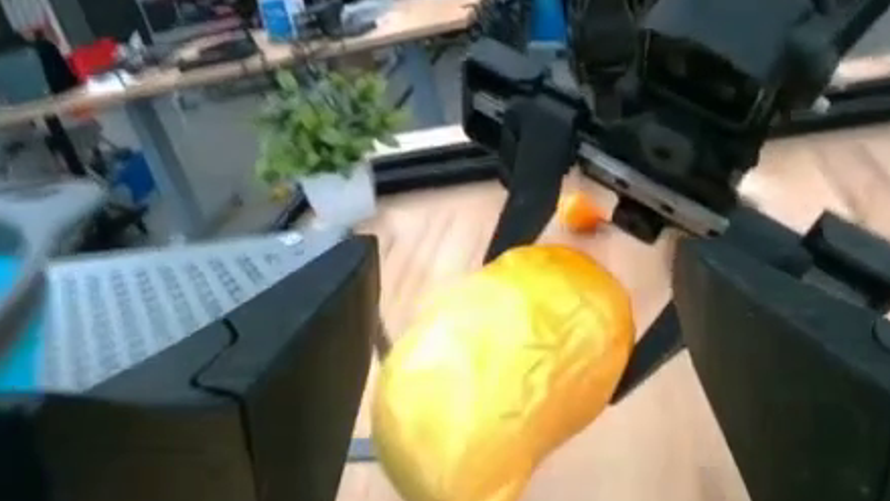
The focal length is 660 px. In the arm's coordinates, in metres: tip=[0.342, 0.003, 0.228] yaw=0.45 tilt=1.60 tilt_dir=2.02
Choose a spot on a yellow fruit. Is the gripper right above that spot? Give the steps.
Yellow fruit: pixel (503, 364)
Going straight down, the gripper lands: below the picture
Gap right in the picture ≈ -0.014 m
Gap up in the picture ≈ 0.053 m
Picture right, in the arm's axes = (cos(yaw), sin(yaw)) = (cos(0.45), sin(0.45)) = (0.900, 0.435)
Picture up, in the arm's axes = (-sin(yaw), cos(yaw)) = (-0.435, 0.900)
Move = gap right × picture right + gap up × picture up = -0.014 × (0.900, 0.435) + 0.053 × (-0.435, 0.900) = (-0.036, 0.042) m
Target = tip + move = (0.342, 0.003) + (-0.036, 0.042) = (0.306, 0.045) m
Distance to move = √((-0.036)² + 0.042²) = 0.055 m
Lined up (within 0.02 m)? 0.055 ≥ 0.02, so no
